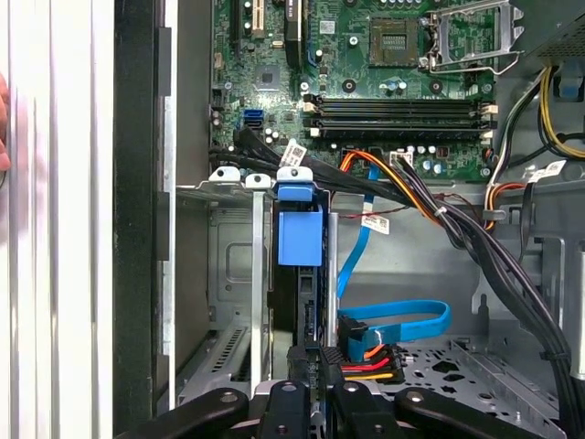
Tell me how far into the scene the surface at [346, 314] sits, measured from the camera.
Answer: About 9 inches.
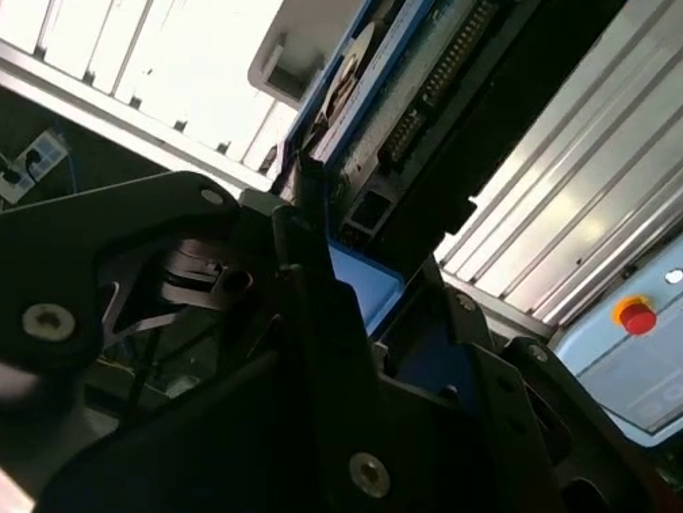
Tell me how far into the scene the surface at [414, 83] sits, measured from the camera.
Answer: About 5 inches.
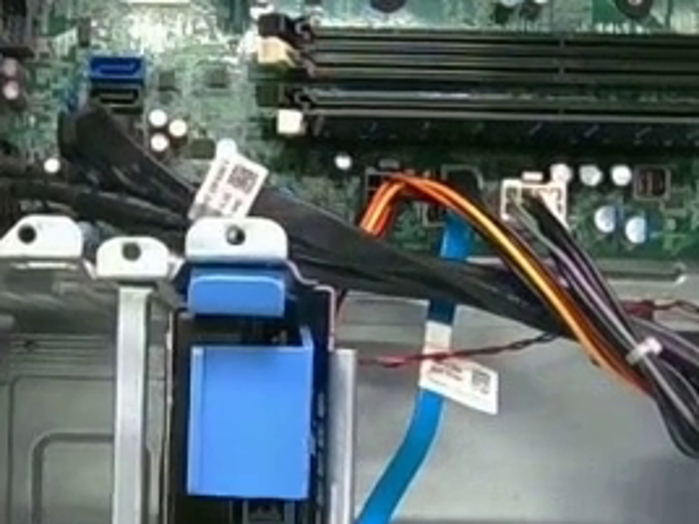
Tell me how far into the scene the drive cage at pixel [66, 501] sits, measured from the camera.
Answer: About 13 inches.
